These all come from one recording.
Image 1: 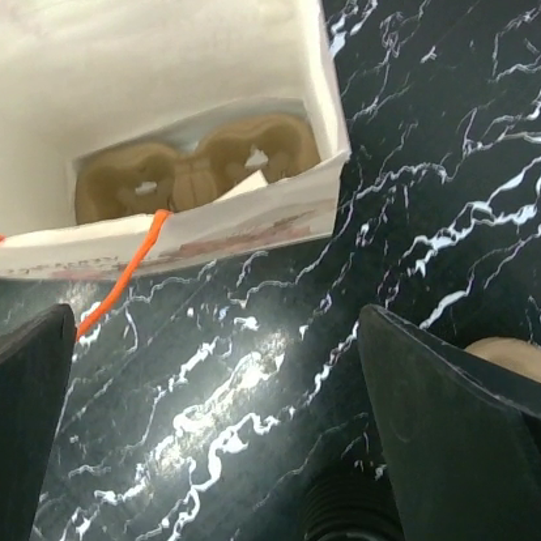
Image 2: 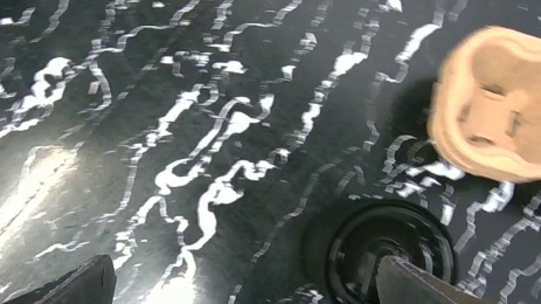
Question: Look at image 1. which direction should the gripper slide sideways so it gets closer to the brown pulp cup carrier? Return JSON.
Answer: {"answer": "left"}

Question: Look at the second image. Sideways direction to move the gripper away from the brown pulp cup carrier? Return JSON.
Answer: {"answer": "left"}

